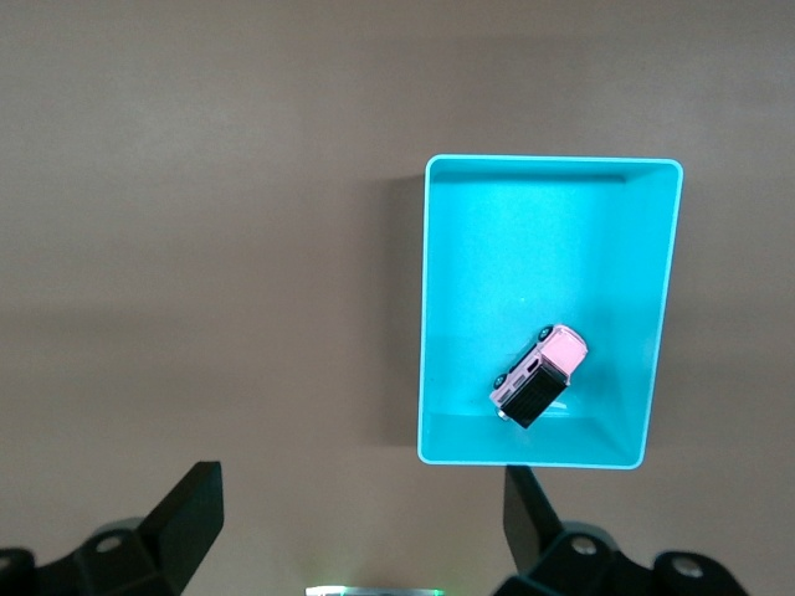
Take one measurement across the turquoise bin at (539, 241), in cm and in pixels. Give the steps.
Physical span ≈ 25.3 cm
Edges: (422, 307), (662, 315)
Span in the image = √((662 − 422)² + (315 − 307)²) = 240 px
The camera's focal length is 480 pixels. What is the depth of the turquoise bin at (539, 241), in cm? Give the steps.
Distance from the camera = focal length × physical span / span in the image = 480 × 25.3 / 240 = 50.6 cm
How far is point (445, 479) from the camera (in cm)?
62.0
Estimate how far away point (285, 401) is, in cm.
60.7
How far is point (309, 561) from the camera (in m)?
0.652
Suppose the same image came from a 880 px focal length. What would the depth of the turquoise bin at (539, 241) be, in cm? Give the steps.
Distance from the camera = focal length × physical span / span in the image = 880 × 25.3 / 240 = 92.8 cm
